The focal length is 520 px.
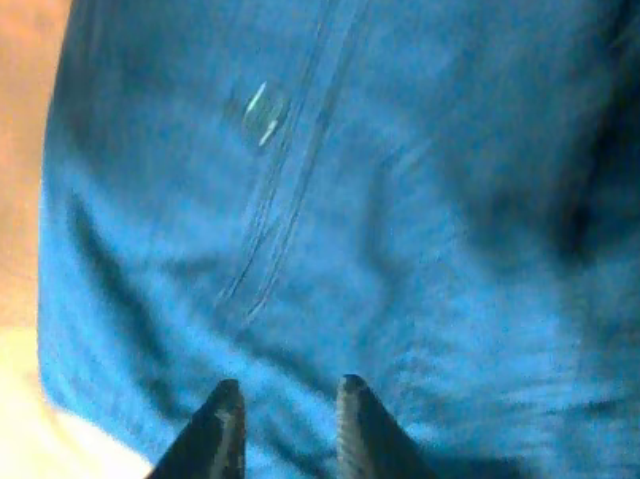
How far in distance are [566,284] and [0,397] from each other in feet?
1.123

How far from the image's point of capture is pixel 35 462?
314 millimetres

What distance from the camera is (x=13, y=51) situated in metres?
0.300

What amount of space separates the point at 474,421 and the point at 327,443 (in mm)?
55

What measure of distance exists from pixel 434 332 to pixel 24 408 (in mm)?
273

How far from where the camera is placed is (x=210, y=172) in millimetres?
206

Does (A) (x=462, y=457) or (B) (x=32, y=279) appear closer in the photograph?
(A) (x=462, y=457)

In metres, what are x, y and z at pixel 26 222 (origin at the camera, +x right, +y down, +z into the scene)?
(-0.180, -0.010, 0.304)

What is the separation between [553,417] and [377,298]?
0.070 meters

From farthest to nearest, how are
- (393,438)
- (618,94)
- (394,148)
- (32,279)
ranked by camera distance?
(32,279) → (394,148) → (618,94) → (393,438)

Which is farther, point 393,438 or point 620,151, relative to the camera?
point 620,151

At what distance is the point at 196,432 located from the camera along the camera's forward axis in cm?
7.1

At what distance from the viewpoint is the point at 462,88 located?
0.179 metres

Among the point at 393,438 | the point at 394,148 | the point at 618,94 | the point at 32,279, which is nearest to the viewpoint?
the point at 393,438

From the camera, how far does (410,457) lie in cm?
6.6

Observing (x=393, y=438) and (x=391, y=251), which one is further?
(x=391, y=251)

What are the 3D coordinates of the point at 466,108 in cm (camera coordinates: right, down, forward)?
(5.0, -4.5, 17.9)

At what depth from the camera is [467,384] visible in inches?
7.22

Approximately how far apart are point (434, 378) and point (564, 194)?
0.076 meters

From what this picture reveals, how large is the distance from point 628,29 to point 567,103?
0.026 m

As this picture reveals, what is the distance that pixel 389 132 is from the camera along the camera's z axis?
0.622 feet

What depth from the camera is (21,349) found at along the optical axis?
0.314 meters

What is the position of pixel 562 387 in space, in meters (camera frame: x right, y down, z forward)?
(0.080, 0.049, 0.175)
